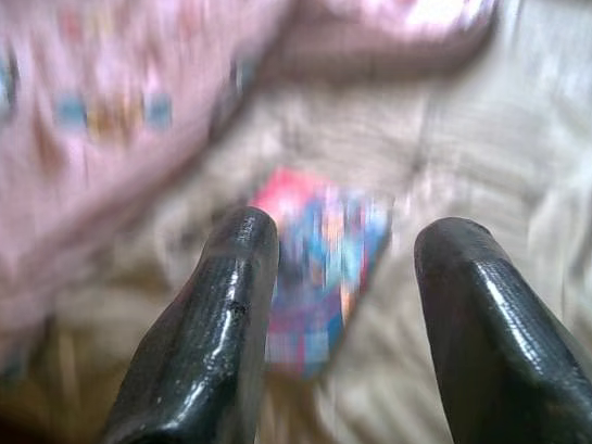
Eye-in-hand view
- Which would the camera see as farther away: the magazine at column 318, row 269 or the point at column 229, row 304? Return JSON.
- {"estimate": "magazine at column 318, row 269"}
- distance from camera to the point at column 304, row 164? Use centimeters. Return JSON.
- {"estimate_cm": 55}
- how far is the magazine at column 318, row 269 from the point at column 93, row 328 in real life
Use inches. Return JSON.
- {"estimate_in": 9}
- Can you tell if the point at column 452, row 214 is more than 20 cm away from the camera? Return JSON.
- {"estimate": true}
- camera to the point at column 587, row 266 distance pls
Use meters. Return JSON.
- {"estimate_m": 0.45}
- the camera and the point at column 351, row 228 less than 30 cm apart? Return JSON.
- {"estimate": false}
